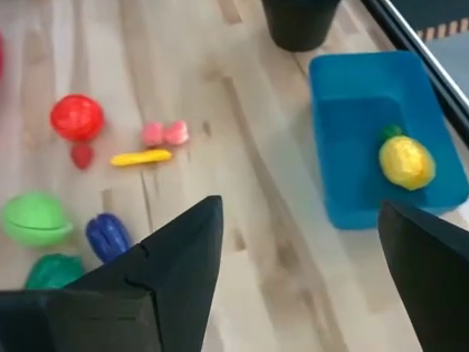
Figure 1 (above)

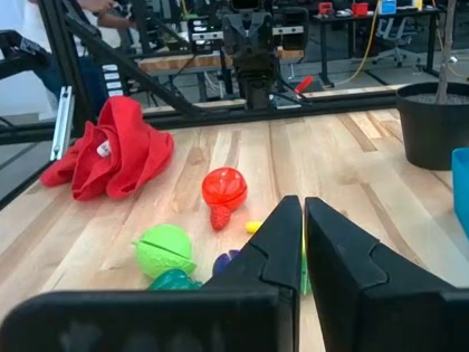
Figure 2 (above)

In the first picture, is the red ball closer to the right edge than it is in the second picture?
no

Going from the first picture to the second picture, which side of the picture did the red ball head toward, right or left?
right

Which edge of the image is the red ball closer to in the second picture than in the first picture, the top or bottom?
bottom

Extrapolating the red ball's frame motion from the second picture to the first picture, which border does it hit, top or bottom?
top

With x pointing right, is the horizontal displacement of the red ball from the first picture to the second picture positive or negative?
positive

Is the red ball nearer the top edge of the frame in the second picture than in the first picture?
no

